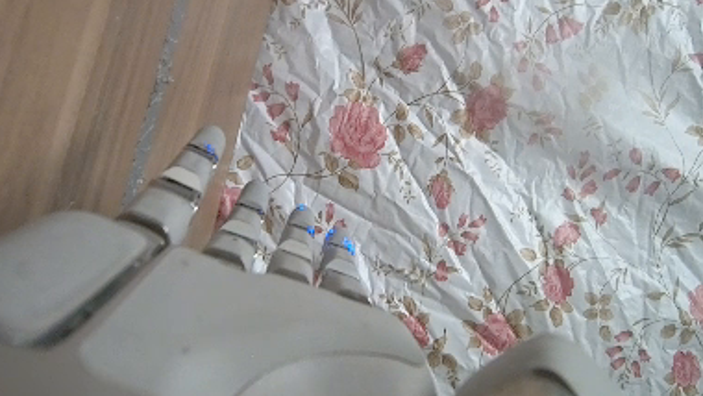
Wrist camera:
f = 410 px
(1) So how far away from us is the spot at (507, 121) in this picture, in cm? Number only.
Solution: 54.7
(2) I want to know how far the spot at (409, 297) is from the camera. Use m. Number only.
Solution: 0.544
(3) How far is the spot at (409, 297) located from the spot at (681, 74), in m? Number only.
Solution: 0.464
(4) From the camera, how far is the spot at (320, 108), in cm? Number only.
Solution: 52.9
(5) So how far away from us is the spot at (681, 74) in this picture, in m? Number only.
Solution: 0.558
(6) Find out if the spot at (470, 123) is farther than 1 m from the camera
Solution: No.
